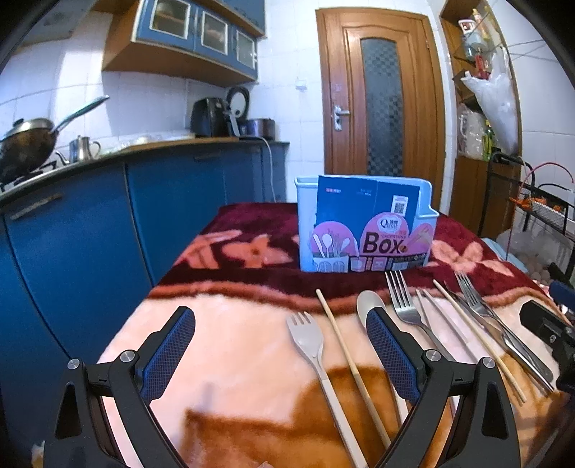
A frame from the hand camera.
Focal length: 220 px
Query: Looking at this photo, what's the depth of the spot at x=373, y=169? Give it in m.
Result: 1.363 m.
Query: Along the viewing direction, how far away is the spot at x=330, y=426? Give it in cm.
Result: 10.2 cm.
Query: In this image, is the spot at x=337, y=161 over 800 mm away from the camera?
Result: Yes.
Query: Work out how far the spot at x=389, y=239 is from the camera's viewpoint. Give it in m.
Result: 0.239 m.
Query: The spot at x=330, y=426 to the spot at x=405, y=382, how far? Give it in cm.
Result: 7.6 cm.
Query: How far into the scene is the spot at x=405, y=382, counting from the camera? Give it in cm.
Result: 6.0 cm.
